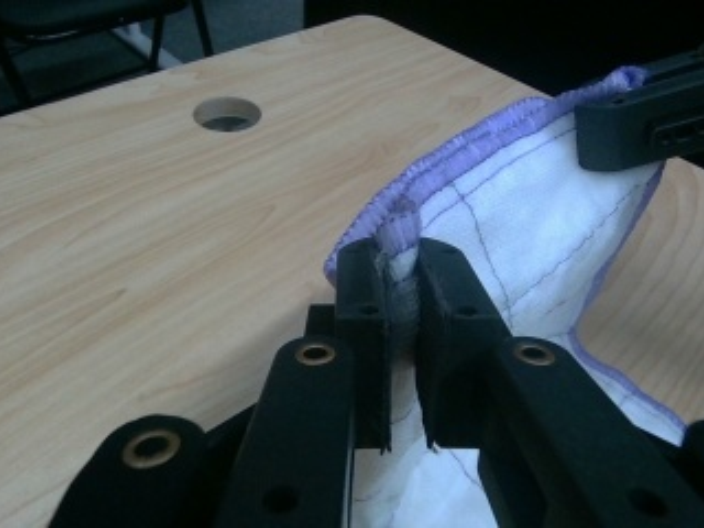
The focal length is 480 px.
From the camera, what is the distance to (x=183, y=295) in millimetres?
240

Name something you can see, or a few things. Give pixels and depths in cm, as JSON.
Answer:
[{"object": "cloth", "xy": [533, 221], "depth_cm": 12.9}, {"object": "hem", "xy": [403, 232], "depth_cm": 9.8}]

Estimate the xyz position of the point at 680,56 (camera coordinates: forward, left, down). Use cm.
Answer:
(15.2, -10.6, -6.7)

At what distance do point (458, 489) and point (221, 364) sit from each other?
0.114 m

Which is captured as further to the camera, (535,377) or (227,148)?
(227,148)

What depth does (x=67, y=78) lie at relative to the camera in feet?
4.878

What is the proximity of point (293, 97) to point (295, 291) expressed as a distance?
0.654ft

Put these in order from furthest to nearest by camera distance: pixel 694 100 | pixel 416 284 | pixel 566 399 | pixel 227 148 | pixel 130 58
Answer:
pixel 130 58, pixel 227 148, pixel 694 100, pixel 416 284, pixel 566 399

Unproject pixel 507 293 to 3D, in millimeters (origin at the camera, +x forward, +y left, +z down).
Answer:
(118, -38, 7)

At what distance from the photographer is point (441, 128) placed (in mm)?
375

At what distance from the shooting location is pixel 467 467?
0.551 ft

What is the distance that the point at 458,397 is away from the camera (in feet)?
0.244

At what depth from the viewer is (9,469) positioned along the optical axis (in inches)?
6.99

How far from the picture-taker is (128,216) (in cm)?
27.3

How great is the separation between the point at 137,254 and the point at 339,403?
0.226 m

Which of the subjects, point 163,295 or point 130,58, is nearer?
point 163,295

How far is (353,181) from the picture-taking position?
31.7cm

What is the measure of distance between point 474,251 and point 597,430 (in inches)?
2.51
